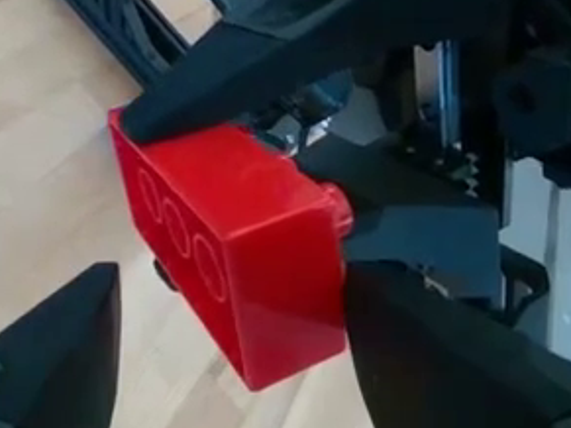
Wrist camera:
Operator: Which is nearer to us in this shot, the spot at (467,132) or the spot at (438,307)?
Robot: The spot at (438,307)
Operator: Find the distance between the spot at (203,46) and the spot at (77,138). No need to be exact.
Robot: 40 cm
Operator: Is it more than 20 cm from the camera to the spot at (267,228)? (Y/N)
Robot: N
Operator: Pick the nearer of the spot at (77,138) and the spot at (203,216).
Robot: The spot at (203,216)
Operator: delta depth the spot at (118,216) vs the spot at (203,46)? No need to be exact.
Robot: 36 cm
